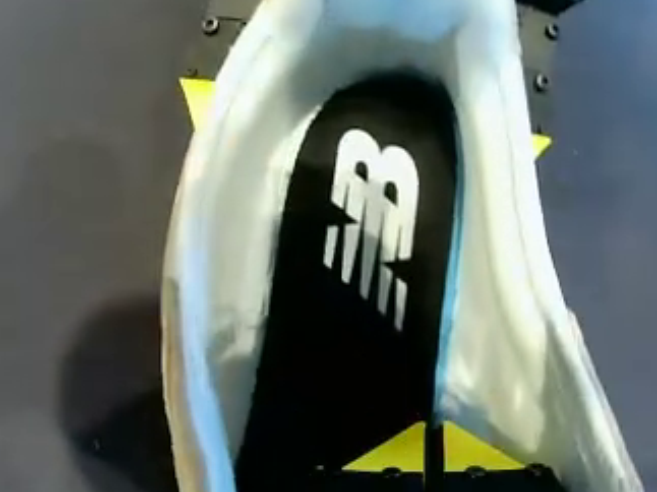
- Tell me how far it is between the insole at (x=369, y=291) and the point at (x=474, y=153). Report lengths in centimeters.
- 4.4 cm
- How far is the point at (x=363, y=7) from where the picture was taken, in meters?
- 0.080 m
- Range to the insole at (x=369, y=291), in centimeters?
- 10.8 cm
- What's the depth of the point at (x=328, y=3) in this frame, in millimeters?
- 79 mm
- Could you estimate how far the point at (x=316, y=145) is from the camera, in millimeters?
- 110 mm
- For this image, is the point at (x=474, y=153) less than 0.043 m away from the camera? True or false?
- False
